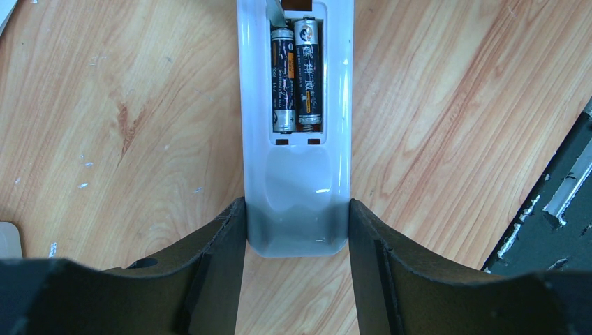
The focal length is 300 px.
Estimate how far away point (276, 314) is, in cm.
16.6
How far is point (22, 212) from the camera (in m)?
0.145
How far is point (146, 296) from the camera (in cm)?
4.8
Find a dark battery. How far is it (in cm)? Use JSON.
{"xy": [282, 35], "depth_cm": 12.2}
